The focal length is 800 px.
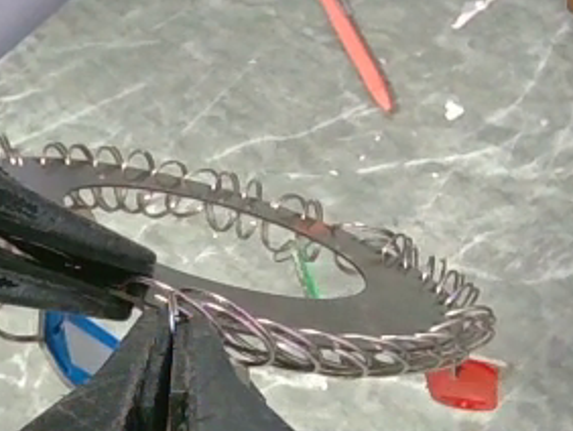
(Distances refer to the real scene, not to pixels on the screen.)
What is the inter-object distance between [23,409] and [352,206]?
0.793ft

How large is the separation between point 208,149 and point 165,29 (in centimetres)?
12.4

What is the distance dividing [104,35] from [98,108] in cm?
7.2

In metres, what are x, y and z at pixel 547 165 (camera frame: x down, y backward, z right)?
(-0.028, -0.474, 0.148)

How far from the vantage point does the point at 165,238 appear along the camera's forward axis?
519 millimetres

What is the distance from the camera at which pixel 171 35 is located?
60.6 centimetres

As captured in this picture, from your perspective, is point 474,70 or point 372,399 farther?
point 474,70

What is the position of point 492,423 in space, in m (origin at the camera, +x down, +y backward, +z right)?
(0.106, -0.414, 0.104)

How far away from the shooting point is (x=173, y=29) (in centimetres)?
60.9

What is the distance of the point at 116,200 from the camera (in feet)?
0.873

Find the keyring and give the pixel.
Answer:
(376,261)

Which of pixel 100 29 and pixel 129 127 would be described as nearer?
pixel 129 127

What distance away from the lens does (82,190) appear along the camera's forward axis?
24.9 centimetres

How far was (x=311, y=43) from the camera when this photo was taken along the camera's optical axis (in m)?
0.564

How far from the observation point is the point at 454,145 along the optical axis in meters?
0.497

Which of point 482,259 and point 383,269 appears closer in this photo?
point 383,269

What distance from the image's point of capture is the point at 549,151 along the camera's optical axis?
47.8 cm

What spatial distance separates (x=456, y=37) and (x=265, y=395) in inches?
10.33
